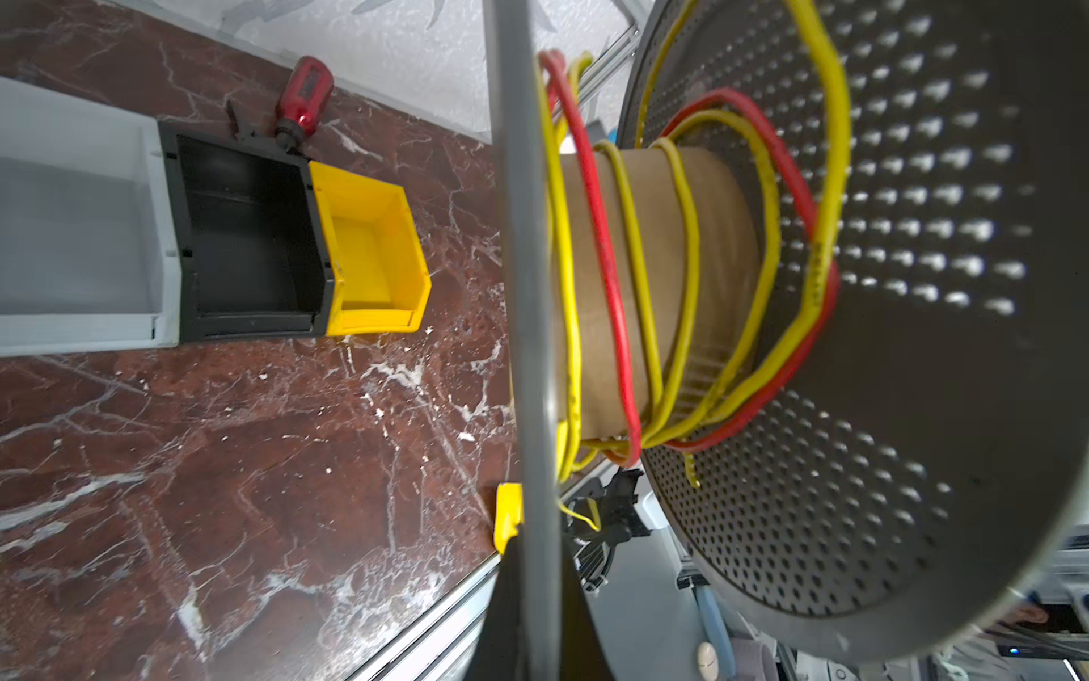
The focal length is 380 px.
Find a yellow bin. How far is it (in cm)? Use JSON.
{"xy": [376, 253], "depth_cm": 54.9}
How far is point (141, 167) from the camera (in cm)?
33.9
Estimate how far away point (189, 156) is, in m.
0.365
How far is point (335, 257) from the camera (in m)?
0.416
